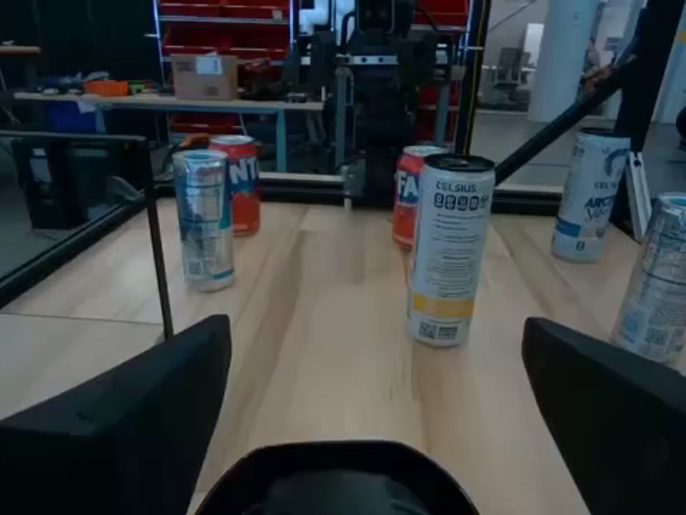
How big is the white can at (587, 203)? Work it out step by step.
True size ≈ 15.8 cm
Edge pixels: (573, 261), (606, 130)
Size in pixels = √((606 - 573)² + (261 - 130)²) = 135 px
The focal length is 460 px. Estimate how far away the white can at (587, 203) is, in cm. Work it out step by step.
Distance = focal length × true size / size in pixels = 460 × 15.8 / 135 = 53.8 cm
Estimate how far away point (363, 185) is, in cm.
74.6
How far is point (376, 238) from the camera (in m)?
0.63
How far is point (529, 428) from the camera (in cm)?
32.0
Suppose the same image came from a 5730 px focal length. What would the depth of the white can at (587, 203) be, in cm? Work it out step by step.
Distance = focal length × true size / size in pixels = 5730 × 15.8 / 135 = 670.6 cm
